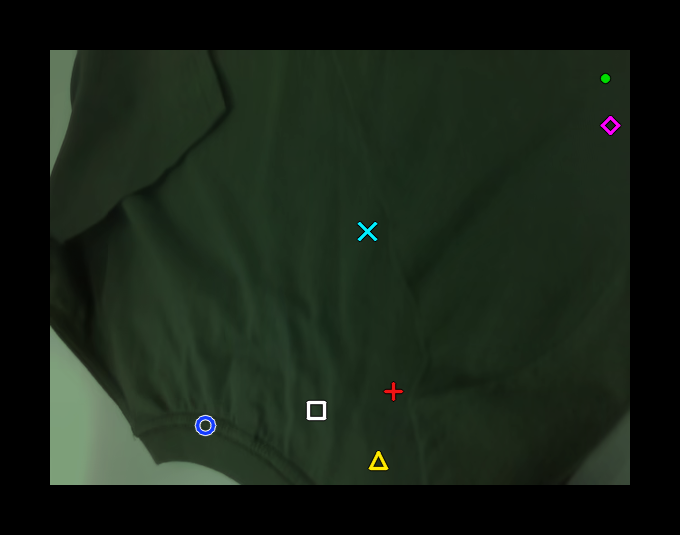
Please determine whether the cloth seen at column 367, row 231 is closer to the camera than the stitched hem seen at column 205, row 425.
Yes.

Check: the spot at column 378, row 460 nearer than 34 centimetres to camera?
Yes.

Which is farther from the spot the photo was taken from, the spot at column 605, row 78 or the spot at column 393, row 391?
The spot at column 393, row 391.

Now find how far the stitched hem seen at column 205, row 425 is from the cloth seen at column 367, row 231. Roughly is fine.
~15 centimetres.

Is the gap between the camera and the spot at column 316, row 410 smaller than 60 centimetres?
Yes.

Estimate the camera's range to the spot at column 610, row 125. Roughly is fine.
~18 centimetres.

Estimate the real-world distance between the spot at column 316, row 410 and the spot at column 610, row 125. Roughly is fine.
~17 centimetres.

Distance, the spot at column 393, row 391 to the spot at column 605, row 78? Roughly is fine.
~14 centimetres.

